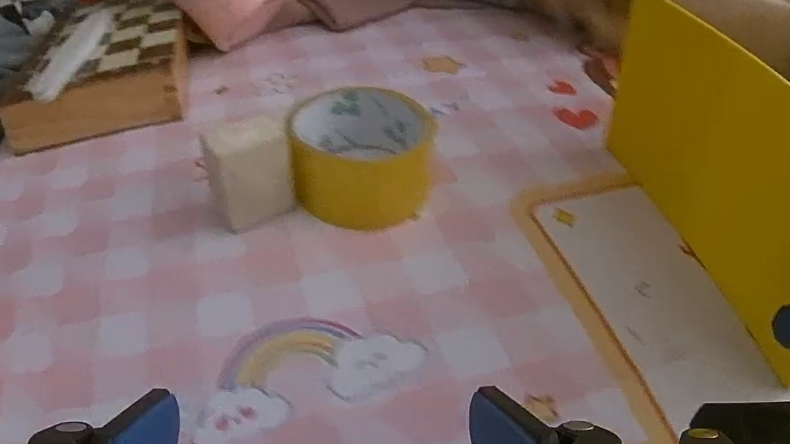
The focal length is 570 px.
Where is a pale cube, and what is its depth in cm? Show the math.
Location: (248, 171)
Opposite edges: (239, 121), (262, 224)
Apparent size = sqrt((262 - 239)**2 + (224 - 121)**2) = 106 px
True size ~ 5.8 cm
Depth = focal length * true size / apparent size = 570 * 5.8 / 106 = 31.2 cm
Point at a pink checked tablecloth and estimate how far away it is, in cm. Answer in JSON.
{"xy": [141, 267], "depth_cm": 29.8}
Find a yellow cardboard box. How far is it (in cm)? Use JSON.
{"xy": [761, 183], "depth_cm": 21.1}
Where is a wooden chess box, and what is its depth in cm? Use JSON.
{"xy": [102, 76], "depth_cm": 38.3}
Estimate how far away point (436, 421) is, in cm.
22.0
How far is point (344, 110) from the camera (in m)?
0.347
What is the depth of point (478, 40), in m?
0.490
